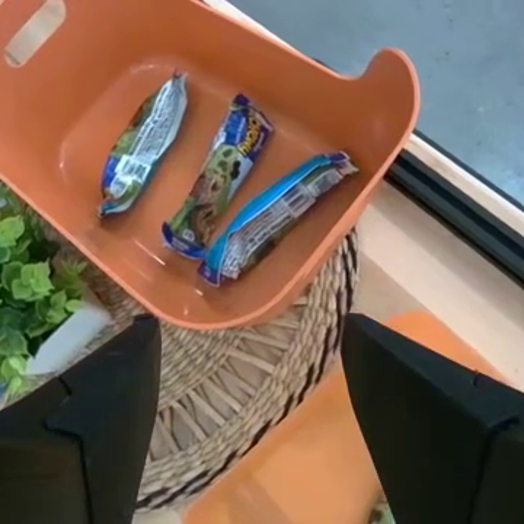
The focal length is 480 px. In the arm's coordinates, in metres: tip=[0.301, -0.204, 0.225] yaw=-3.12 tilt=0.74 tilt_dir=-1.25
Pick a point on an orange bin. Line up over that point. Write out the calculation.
Orange bin: pixel (371, 122)
Where the gripper would land: (322, 396)
Error right in the image ≈ 0.045 m
Error up in the image ≈ 0.157 m
Image right, in the arm's axes = (cos(yaw), sin(yaw)) = (cos(-3.12), sin(-3.12)) = (-1.000, -0.022)
Image up, in the arm's axes = (-sin(yaw), cos(yaw)) = (0.022, -1.000)
Move = error right · image right + error up · image up = 0.045 · (-1.000, -0.022) + 0.157 · (0.022, -1.000) = (-0.042, -0.158) m
Goal = tip + move = (0.301, -0.204) + (-0.042, -0.158) = (0.259, -0.362) m
Length of the move = √((-0.042)² + (-0.158)²) = 0.163 m
Lined up to begin with (within 0.02 m)? 0.163 ≥ 0.02, so no
